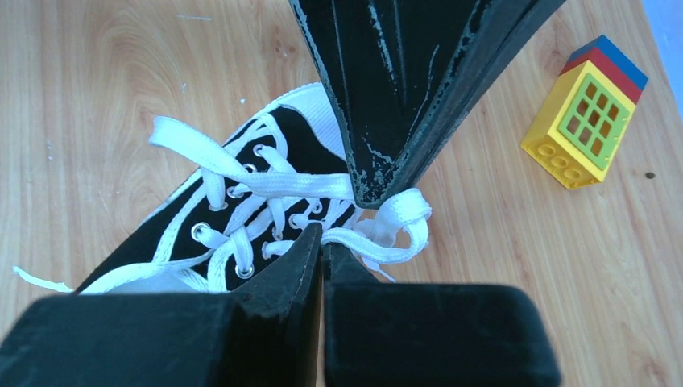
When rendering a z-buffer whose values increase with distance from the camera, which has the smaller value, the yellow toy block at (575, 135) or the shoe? the shoe
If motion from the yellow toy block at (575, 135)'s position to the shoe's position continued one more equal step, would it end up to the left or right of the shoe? left
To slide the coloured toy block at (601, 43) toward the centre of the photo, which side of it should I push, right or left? right
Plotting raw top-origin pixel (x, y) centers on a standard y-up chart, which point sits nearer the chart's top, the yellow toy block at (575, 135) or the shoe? the shoe
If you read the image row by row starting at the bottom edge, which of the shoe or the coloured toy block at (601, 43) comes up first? the shoe
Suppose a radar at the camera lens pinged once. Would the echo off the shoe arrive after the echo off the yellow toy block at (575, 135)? no
